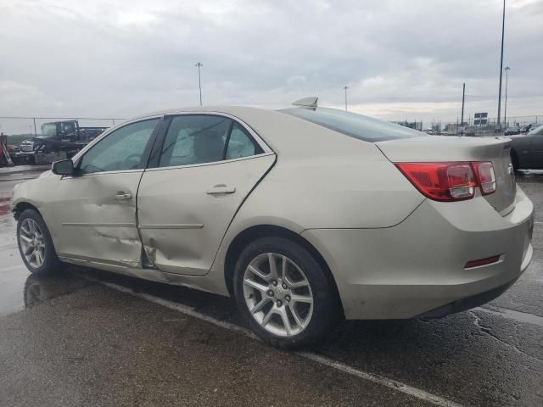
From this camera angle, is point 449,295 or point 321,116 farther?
point 321,116

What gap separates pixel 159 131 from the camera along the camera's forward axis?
12.1ft

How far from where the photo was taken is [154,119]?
3.80m

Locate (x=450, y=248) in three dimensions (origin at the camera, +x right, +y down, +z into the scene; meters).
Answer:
(0.91, 0.23, 2.37)

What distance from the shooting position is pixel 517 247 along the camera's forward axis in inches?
102

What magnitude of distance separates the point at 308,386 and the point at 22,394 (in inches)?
62.5

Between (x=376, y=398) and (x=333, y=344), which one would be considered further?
(x=333, y=344)

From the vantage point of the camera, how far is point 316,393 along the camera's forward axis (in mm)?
2482

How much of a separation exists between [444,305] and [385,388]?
55cm

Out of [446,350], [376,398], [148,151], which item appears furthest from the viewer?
[148,151]

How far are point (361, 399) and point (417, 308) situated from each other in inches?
22.4

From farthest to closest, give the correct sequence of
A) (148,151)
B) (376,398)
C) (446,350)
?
(148,151) → (446,350) → (376,398)

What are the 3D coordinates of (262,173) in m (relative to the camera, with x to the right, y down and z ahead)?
(-0.06, -0.19, 2.92)

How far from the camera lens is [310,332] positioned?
280 centimetres

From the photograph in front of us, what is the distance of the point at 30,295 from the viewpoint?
4191 millimetres

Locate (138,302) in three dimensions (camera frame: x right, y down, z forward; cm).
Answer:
(-113, 84, 394)

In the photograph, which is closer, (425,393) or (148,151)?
(425,393)

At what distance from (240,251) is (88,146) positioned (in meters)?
2.07

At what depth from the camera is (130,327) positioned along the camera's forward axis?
342cm

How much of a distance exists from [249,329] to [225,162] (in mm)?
1200

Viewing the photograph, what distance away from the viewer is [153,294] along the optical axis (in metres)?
4.11

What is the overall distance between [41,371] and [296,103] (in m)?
2.62

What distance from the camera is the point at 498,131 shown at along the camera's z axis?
4341 cm
